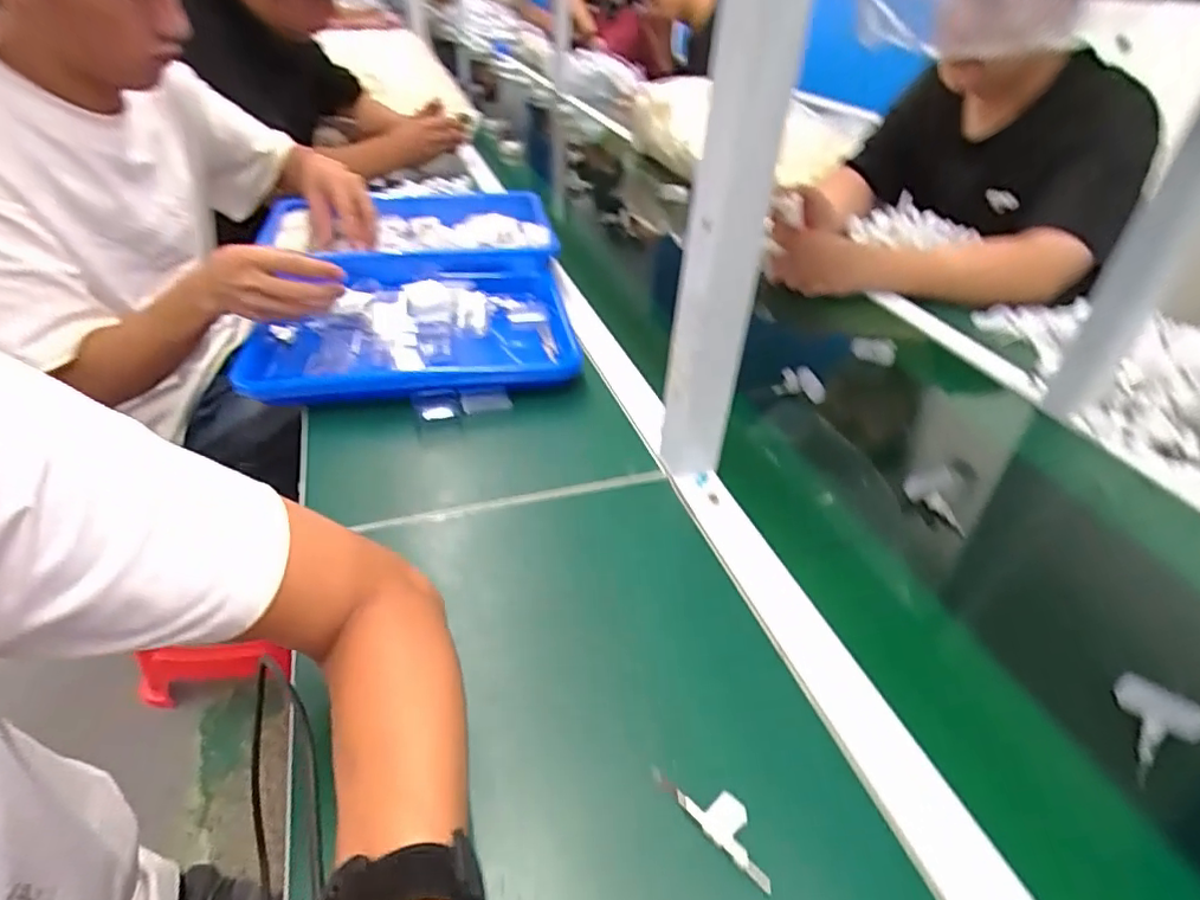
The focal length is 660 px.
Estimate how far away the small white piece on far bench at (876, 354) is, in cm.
74.8
